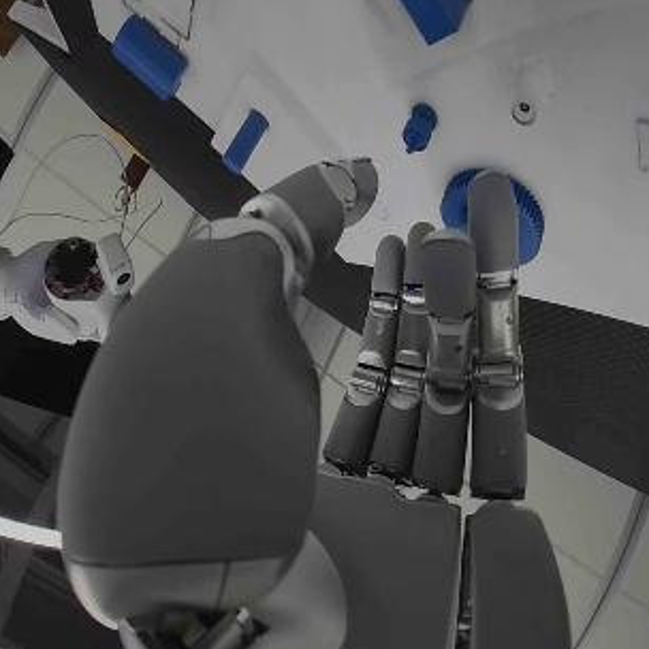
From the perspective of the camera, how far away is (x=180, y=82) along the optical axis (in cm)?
19.7

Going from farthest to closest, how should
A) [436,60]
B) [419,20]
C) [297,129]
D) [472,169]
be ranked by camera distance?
[297,129], [472,169], [436,60], [419,20]

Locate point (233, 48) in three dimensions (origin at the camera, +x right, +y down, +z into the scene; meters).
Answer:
(-0.057, -0.143, 0.147)

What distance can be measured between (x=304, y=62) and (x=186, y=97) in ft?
0.569

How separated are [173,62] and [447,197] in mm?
213

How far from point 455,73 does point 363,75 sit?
0.046 meters

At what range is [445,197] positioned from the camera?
14.7 cm

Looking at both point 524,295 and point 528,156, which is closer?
point 528,156

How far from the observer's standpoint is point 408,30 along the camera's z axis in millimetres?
83

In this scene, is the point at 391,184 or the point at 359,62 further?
the point at 391,184

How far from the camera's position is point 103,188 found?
119.2 centimetres

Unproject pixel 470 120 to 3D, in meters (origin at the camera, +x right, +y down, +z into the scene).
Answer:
(0.066, -0.072, 0.108)

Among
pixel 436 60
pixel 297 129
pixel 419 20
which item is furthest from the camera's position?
pixel 297 129

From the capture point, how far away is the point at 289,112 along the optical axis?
162 mm

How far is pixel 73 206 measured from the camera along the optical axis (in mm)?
1111

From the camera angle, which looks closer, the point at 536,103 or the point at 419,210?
the point at 536,103

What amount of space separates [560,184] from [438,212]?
0.277 feet

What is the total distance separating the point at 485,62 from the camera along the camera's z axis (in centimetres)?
8.2

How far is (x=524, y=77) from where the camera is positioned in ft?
0.249

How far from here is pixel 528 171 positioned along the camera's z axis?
107mm

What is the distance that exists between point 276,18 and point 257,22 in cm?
1.6

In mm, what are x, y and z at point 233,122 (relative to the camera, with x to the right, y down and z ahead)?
(-74, -133, 207)

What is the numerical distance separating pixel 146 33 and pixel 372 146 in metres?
0.185
